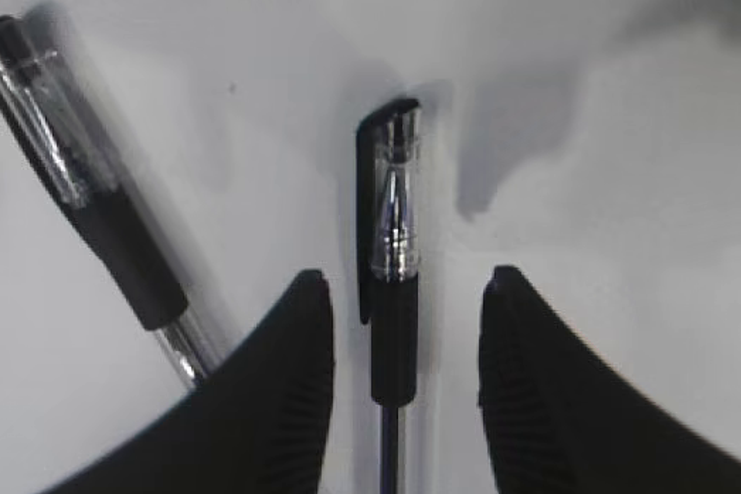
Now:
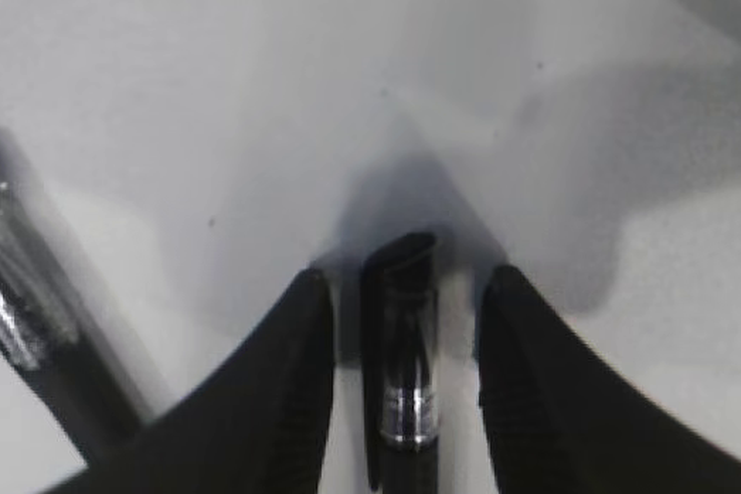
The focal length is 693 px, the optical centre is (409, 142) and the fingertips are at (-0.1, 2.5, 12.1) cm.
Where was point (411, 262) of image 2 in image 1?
[398, 119]
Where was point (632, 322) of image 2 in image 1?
[582, 165]
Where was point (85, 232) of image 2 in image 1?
[123, 97]
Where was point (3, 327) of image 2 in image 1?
[54, 169]
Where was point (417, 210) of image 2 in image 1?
[403, 75]
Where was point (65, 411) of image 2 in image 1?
[103, 247]
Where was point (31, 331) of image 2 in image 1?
[78, 176]
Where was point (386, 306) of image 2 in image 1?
[376, 157]
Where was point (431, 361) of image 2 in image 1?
[414, 203]
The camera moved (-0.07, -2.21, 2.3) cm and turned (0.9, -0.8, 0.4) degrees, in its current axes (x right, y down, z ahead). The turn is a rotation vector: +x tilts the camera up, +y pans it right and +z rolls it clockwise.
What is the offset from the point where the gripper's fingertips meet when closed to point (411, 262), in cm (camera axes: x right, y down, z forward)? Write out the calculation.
Same point in image 1: (398, 119)
Lens distortion: small
Corrected for the turn = (398, 119) rotated by (-0.9, 0.8, -0.4) degrees = (408, 130)
Parallax in y = 130 − 262 = -132 px
Pixels from centre = 130 − 142 = -12 px
Depth = (focal length × move down − pixels from centre × move ahead) ÷ parallax = (693 × (-2.21) − (-12) × 2.3) ÷ (-132) = (-1531.53 − (-27.6)) ÷ (-132) = -1503.93 ÷ (-132) = 11.4 cm
Right of the camera = (x − centre x) × depth ÷ focal length = (411 − 409) × 11.4 ÷ 693 = 0.0 cm
Down from the camera = (y − centre y) × depth ÷ focal length = (262 − 142) × 11.4 ÷ 693 = 2.0 cm
Offset = (right, down, depth) − fingertips = (0.0, 2.0, 11.4) − (-0.1, 2.5, 12.1) = (0.1, -0.5, -0.7) cm
Is that point where the fingertips would close? yes
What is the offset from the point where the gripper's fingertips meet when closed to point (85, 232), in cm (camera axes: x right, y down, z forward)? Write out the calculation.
Same point in image 1: (123, 97)
Lens distortion: small
Corrected for the turn = (123, 97) rotated by (-0.9, 0.8, -0.4) degrees = (134, 110)
Parallax in y = 110 − 232 = -122 px
Pixels from centre = 110 − 142 = -32 px
Depth = (focal length × move down − pixels from centre × move ahead) ÷ parallax = (693 × (-2.21) − (-32) × 2.3) ÷ (-122) = (-1531.53 − (-73.6)) ÷ (-122) = -1457.93 ÷ (-122) = 12.0 cm
Right of the camera = (x − centre x) × depth ÷ focal length = (85 − 409) × 12.0 ÷ 693 = -5.6 cm
Down from the camera = (y − centre y) × depth ÷ focal length = (232 − 142) × 12.0 ÷ 693 = 1.6 cm
Offset = (right, down, depth) − fingertips = (-5.6, 1.6, 12.0) − (-0.1, 2.5, 12.1) = (-5.5, -0.9, -0.1) cm
Is that point where the fingertips would close? no
